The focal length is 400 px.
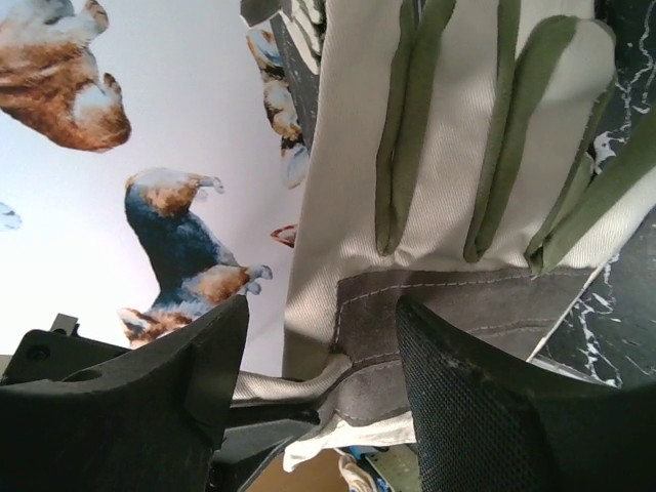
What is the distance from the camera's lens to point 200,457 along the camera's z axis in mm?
93

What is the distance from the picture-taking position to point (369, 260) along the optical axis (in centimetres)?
13.2

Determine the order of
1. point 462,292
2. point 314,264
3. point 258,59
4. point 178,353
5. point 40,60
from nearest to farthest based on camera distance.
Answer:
point 178,353 < point 314,264 < point 462,292 < point 40,60 < point 258,59

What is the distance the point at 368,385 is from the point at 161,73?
2.286ft

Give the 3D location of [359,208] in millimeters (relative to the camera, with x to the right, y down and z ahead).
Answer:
(9, -13, 124)

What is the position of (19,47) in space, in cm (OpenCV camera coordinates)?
(-46.2, -30.4, 59.6)

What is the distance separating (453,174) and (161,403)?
105 millimetres

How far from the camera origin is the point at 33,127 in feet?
2.02

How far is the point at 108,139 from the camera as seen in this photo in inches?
25.89

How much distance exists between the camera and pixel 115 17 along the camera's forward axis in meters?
0.64

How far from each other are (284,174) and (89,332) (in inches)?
17.55

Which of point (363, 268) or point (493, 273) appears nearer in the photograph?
point (363, 268)

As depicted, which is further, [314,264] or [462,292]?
[462,292]

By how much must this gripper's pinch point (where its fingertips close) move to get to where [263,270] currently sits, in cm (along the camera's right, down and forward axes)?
(-12.5, 1.9, 64.6)

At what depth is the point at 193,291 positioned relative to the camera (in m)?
0.74

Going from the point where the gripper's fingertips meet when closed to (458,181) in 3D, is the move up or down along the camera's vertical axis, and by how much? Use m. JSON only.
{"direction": "up", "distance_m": 0.042}

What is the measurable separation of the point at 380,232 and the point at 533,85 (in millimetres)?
66

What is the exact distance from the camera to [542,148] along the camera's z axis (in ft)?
0.45

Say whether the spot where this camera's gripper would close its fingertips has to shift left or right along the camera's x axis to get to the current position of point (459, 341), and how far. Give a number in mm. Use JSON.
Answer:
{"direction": "right", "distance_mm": 34}

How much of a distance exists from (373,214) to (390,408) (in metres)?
0.09

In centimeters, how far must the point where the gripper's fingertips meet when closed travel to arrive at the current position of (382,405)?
5.4

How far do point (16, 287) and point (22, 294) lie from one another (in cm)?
1.4

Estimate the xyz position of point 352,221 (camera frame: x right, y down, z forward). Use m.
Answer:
(0.007, -0.009, 0.124)

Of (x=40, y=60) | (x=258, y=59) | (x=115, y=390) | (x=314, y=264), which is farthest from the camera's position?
(x=258, y=59)

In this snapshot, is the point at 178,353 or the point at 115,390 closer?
the point at 115,390

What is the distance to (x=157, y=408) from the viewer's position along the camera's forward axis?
0.07m

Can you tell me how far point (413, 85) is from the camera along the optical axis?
4.53 inches
